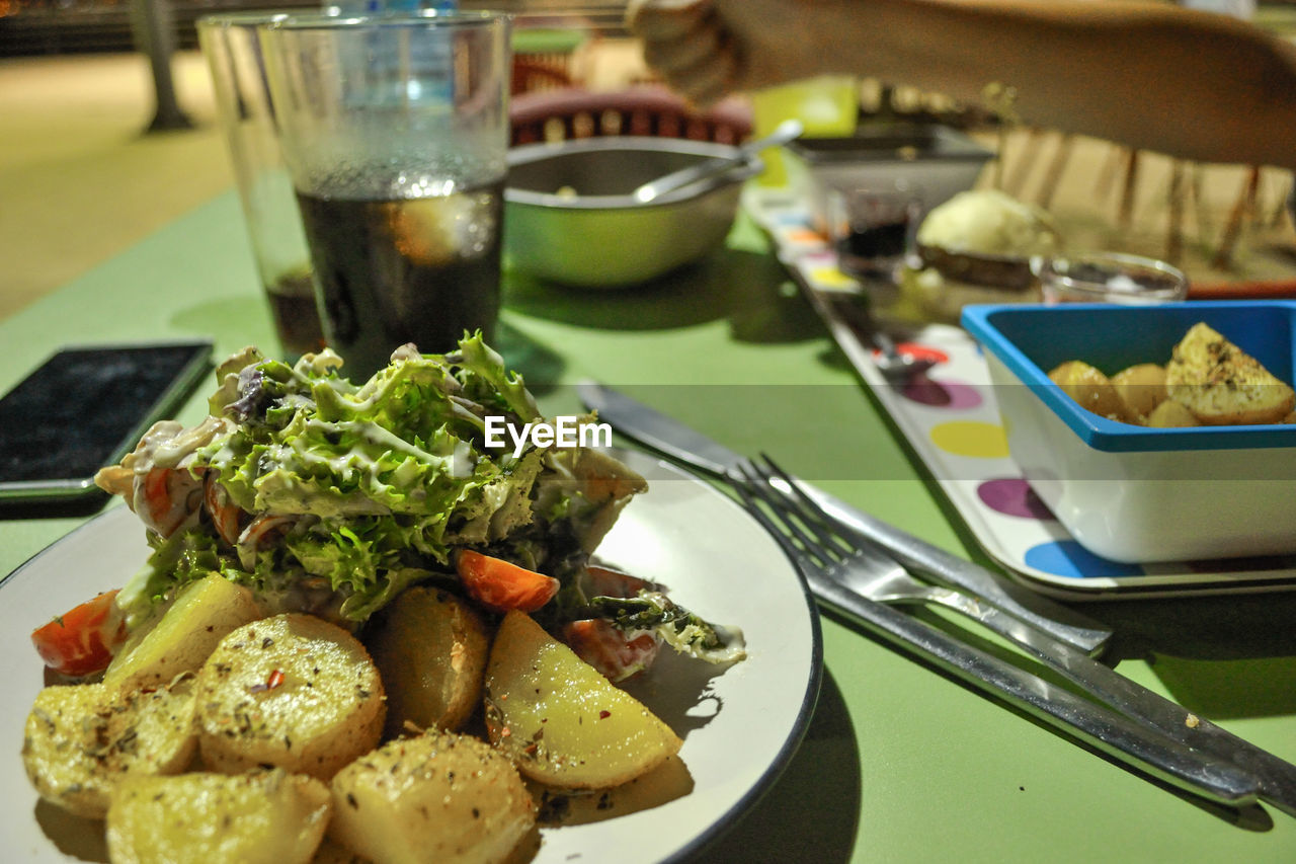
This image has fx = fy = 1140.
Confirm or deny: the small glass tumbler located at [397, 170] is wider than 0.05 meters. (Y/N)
Y
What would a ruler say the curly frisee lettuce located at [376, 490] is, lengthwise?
The physical length of the curly frisee lettuce located at [376, 490] comes to roughly 0.163 meters.
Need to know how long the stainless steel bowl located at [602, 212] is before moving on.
At full length, the stainless steel bowl located at [602, 212] measures close to 0.132 meters.
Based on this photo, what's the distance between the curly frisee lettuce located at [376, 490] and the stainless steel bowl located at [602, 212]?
The actual distance between the curly frisee lettuce located at [376, 490] and the stainless steel bowl located at [602, 212] is close to 0.297 meters.
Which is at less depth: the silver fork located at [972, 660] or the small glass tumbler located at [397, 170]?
Of the silver fork located at [972, 660] and the small glass tumbler located at [397, 170], the lower depth value goes to the silver fork.
